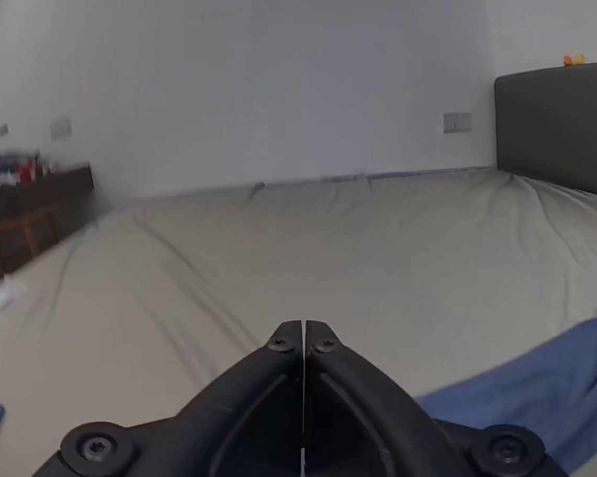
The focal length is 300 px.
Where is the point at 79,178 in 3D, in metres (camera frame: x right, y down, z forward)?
(-1.147, -0.273, 1.267)

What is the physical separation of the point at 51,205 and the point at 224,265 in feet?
3.428

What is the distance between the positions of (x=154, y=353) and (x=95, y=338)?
0.427ft

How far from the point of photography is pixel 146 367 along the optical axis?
37.2 cm

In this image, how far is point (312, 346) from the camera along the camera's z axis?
0.094 m

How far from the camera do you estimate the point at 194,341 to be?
430mm

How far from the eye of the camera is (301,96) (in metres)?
1.266

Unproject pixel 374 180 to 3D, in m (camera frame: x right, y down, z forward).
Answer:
(0.346, -0.261, 1.312)

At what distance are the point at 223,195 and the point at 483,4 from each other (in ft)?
5.683

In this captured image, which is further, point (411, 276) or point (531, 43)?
point (531, 43)

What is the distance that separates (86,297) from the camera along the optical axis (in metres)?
0.545

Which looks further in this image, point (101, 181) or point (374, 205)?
point (101, 181)

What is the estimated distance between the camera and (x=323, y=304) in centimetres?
50.3

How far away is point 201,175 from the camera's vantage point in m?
1.391

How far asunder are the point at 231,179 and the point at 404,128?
888mm

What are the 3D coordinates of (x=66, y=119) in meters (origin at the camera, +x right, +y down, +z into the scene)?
(-1.298, -0.603, 1.238)

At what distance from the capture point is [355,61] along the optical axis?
1207mm

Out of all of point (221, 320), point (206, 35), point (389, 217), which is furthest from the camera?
point (206, 35)

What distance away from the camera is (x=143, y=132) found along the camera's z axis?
1296mm

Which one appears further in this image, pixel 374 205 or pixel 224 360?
pixel 374 205

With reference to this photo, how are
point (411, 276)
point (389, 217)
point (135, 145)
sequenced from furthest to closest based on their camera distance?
point (135, 145)
point (389, 217)
point (411, 276)

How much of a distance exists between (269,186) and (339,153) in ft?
1.210

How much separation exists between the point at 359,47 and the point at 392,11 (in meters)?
0.273
